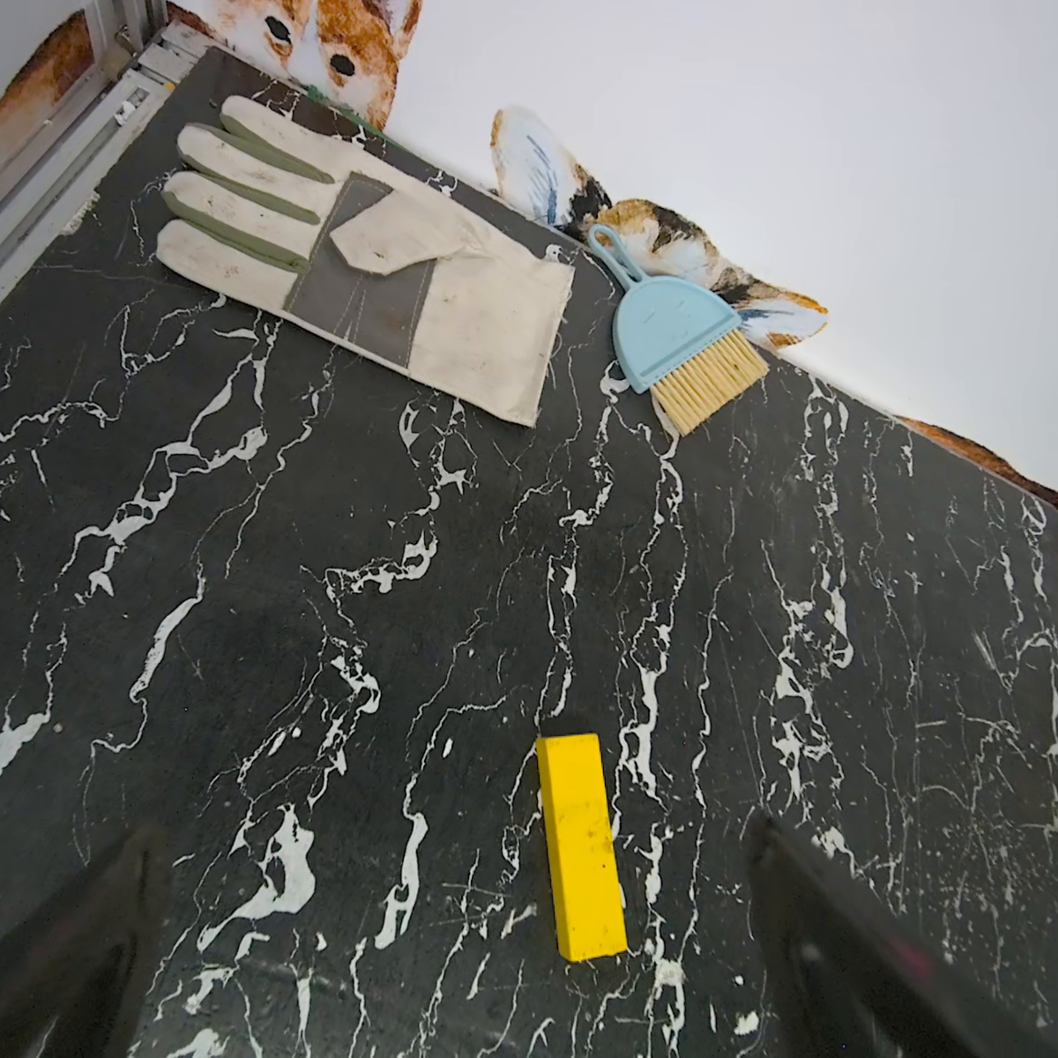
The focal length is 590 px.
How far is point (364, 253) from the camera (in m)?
0.37
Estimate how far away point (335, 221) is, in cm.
37.2
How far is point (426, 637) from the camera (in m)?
0.31
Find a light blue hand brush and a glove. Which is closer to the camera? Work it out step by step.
Light blue hand brush: pixel (689, 358), depth ≈ 42.2 cm
Glove: pixel (308, 229), depth ≈ 36.4 cm
Depths: 36.4 < 42.2
Closer: glove
